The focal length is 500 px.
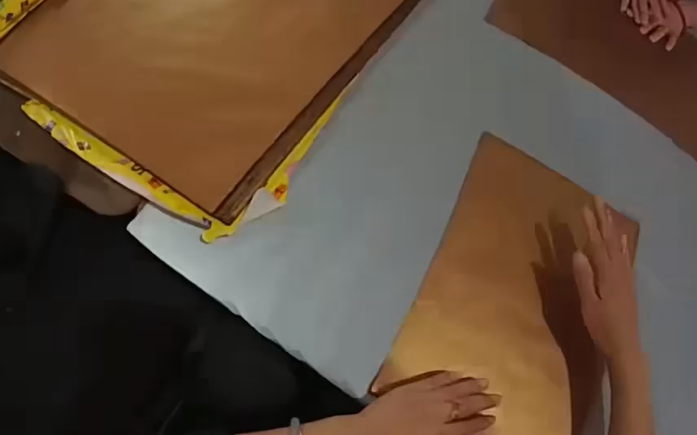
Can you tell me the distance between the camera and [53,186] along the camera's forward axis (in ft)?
1.804

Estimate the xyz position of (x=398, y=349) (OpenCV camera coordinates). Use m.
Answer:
(0.055, 0.134, 0.506)

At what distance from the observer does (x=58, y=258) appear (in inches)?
21.72

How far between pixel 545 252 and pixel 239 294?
364 millimetres

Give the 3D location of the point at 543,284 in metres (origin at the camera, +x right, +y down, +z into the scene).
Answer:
(0.237, 0.071, 0.564)

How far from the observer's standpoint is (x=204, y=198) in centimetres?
53.8

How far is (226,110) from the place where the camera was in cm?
58.6

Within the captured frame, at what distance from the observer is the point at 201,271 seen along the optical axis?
0.523 metres

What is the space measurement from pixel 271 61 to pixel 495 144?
30.1cm

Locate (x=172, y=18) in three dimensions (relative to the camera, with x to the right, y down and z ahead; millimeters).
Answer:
(-236, -293, 648)

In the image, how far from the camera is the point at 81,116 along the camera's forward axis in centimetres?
57.8

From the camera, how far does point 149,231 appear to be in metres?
0.530

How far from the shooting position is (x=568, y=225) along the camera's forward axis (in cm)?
59.9

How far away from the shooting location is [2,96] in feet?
1.939
